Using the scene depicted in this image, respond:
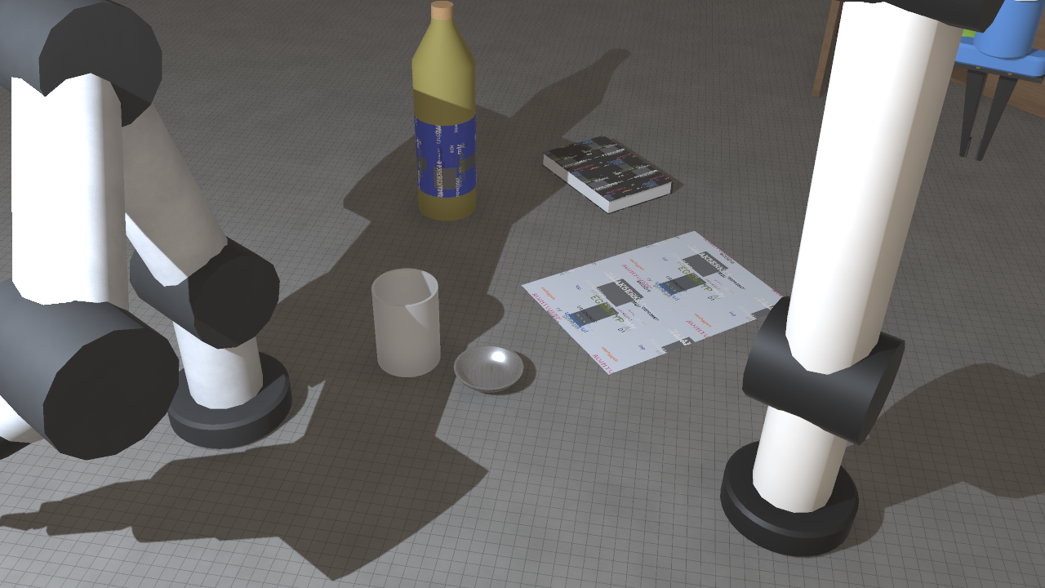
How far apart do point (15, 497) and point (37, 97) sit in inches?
17.97

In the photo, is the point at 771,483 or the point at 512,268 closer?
the point at 771,483

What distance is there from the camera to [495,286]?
1.271m

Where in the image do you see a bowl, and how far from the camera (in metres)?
[488,367], 1.127 metres

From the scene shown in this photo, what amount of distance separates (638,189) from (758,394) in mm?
643

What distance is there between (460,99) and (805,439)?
68.7 cm

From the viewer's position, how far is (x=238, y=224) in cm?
138.2

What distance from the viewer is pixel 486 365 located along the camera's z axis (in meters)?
1.130

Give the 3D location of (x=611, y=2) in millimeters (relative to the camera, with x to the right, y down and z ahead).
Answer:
(209, -688, 2222)

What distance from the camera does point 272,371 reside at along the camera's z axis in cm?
106.6

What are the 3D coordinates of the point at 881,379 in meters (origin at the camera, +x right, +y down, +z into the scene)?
(0.302, 0.072, 0.793)

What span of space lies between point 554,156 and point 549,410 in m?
0.578

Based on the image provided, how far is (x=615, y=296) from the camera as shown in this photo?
1259 millimetres

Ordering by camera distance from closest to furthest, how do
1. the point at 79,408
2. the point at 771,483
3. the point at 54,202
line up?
1. the point at 79,408
2. the point at 54,202
3. the point at 771,483

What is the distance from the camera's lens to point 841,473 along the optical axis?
95.8 cm

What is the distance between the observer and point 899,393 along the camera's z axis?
1113 millimetres

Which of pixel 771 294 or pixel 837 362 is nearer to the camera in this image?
pixel 837 362

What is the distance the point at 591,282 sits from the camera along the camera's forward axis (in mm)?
1282
